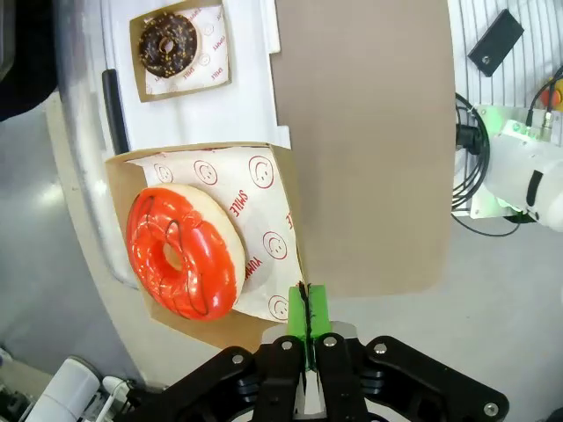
estimated depth of the spot at (345, 105) (feet)	1.4
farther one between the spot at (290, 129) and the spot at (453, 357)	spot at (453, 357)
the spot at (102, 126) depth from viewpoint (feet)	0.9
